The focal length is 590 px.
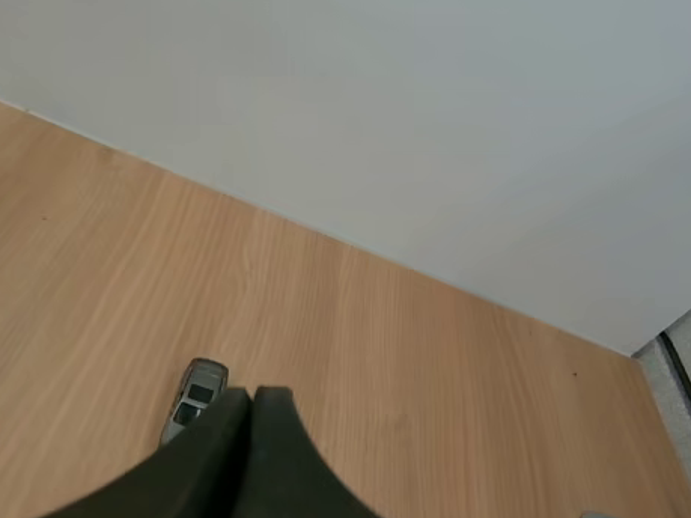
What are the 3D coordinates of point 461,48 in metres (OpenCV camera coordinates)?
(0.080, -0.145, 0.403)

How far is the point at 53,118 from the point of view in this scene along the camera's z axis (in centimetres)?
46.0

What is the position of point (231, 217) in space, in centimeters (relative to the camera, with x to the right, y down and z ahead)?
(-9.4, -3.4, 47.8)

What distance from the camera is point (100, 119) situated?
0.458 meters

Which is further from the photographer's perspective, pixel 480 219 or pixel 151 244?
pixel 480 219

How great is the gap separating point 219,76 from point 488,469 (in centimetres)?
34.5

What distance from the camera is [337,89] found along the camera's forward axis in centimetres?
42.8

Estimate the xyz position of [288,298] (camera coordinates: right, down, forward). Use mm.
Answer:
(-44, 30, 444)

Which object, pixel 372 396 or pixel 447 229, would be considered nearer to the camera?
pixel 372 396

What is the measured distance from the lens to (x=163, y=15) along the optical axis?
400 mm

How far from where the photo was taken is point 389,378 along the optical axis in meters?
0.435

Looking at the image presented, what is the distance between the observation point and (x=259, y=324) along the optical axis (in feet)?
1.362

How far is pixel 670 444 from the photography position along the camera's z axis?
1.736ft

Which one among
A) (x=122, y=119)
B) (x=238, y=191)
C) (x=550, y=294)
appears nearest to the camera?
(x=122, y=119)

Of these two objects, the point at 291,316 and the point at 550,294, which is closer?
the point at 291,316

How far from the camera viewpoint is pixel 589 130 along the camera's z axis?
1.436 ft

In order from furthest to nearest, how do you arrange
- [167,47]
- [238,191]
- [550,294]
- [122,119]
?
[550,294], [238,191], [122,119], [167,47]

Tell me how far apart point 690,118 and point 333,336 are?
304 millimetres

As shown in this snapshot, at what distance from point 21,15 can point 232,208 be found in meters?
0.208

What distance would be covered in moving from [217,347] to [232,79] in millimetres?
197

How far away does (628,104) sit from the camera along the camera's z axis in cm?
42.3

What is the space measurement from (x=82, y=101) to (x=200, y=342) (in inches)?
8.72

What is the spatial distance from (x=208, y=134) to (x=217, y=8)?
10.1 centimetres
